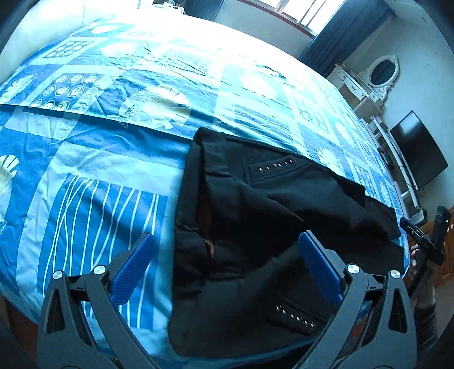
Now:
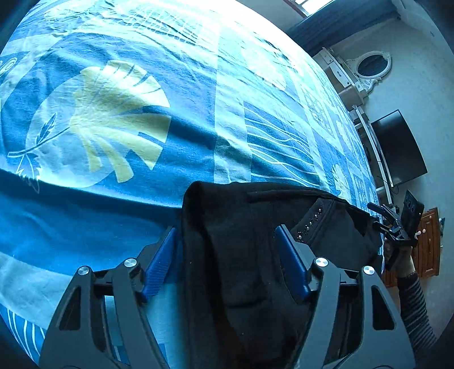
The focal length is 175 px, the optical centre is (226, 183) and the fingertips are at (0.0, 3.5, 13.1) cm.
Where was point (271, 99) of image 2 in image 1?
[258, 103]
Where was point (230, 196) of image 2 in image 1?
[215, 134]
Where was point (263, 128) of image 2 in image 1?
[247, 117]
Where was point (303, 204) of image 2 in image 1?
[274, 155]
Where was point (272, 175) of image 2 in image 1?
[248, 136]
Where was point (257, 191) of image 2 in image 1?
[233, 137]
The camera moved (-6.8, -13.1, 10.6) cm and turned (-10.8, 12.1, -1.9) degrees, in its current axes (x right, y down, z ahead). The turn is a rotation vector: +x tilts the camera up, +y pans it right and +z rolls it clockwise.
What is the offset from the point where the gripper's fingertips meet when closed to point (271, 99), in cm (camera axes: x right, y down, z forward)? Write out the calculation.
Same point in image 1: (258, 103)
Lens distortion: large, but it mostly cancels out here
With the camera's turn undone = (258, 103) rotated by (10.8, -12.1, 1.9) degrees = (226, 61)
Parallax in x = 226 - 271 = -45 px
Pixels from centre = 226 - 226 = 0 px
Depth = (focal length × move right - pixels from centre × move ahead) / parallax = (175 × (-6.8) - 0 × 10.6) / (-45) = (-1190 - 0) / (-45) = -1190 / (-45) = 26.4 cm
Right of the camera ≈ 7.5 cm
Down from the camera ≈ -14.0 cm
Offset = (right, down, depth) - fingertips = (7.5, -14.0, 26.4) - (0.0, 3.5, 13.1) = (7.5, -17.5, 13.3) cm
Between the fingers? no
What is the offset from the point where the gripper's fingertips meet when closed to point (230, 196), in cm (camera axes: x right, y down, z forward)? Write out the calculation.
Same point in image 1: (215, 134)
Lens distortion: small
With the camera's turn undone = (215, 134) rotated by (10.8, -12.1, 1.9) degrees = (177, 92)
Parallax in y = 92 - 196 = -104 px
Pixels from centre = 92 - 183 = -91 px
Depth = (focal length × move down - pixels from centre × move ahead) / parallax = (175 × (-13.1) - (-91) × 10.6) / (-104) = (-2292.5 - (-964.6)) / (-104) = -1327.9 / (-104) = 12.8 cm
Right of the camera = (x - centre x) × depth / focal length = (230 - 226) × 12.8 / 175 = 0.3 cm
Down from the camera = (y - centre y) × depth / focal length = (196 - 183) × 12.8 / 175 = 1.0 cm
Offset = (right, down, depth) - fingertips = (0.3, 1.0, 12.8) - (0.0, 3.5, 13.1) = (0.3, -2.5, -0.3) cm
Between the fingers? no
